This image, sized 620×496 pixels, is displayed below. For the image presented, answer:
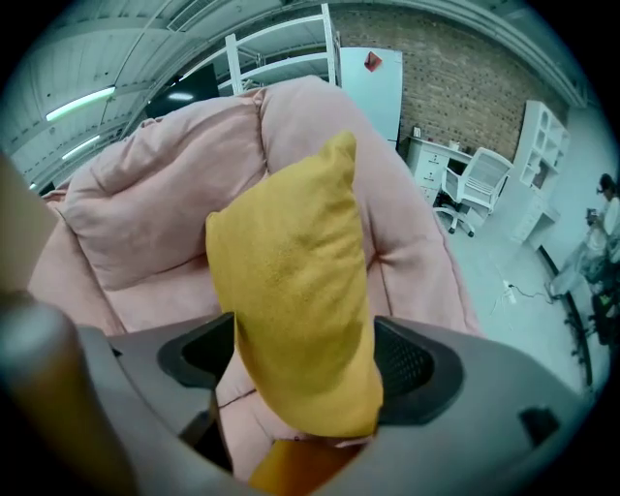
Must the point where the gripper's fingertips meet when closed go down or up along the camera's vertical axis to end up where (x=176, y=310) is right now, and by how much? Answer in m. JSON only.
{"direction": "down", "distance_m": 0.044}

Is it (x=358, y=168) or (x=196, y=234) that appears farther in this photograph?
(x=196, y=234)

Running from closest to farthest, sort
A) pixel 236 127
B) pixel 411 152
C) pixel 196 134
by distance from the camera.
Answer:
pixel 196 134 → pixel 236 127 → pixel 411 152

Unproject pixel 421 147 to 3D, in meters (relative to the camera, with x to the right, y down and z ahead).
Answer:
(1.120, -0.929, 0.974)

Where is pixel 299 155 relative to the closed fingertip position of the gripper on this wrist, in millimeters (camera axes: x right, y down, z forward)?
(5, -161, 49)

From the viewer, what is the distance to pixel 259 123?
0.601 ft

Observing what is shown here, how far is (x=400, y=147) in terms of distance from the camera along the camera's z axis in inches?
55.10

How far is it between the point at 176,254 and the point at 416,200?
0.312 m

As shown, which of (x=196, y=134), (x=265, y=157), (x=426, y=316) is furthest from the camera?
(x=265, y=157)

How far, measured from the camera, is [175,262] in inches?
7.04

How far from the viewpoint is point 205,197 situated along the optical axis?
0.161 m

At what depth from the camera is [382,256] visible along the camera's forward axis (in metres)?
0.157

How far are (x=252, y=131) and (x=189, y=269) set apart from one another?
0.763 ft

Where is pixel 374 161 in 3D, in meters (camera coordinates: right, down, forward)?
(0.075, -0.089, 0.130)

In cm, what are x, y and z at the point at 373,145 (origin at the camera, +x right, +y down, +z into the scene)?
(7.8, -11.1, 13.1)

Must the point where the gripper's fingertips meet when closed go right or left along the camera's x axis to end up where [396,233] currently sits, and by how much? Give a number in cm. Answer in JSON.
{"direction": "right", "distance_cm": 10.3}

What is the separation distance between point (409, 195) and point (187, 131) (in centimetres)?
26.8

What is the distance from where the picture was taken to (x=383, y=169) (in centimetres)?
12.9

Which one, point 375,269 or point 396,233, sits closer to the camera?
point 396,233

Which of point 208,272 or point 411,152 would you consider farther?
point 411,152

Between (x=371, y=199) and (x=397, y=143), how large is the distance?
1509 mm

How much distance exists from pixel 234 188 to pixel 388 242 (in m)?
0.200

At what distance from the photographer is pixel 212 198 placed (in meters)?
0.166

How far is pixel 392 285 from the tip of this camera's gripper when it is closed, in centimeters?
11.0

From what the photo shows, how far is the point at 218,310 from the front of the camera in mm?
195

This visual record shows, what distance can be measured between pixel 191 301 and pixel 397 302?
0.274m

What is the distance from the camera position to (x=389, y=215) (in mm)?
132
